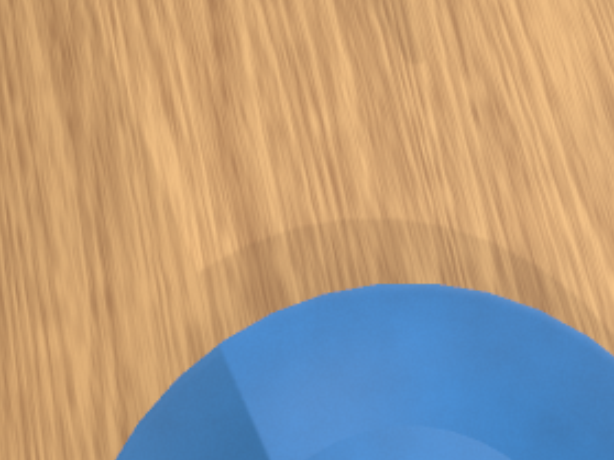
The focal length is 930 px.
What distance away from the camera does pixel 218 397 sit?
268 mm

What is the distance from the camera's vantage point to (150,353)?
29.3cm

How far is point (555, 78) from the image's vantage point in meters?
0.308

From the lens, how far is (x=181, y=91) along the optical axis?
0.317 m

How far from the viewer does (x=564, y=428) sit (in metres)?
0.265

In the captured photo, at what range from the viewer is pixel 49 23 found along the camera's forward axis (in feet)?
1.073

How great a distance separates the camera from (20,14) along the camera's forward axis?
0.329 m

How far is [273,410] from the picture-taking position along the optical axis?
0.273m
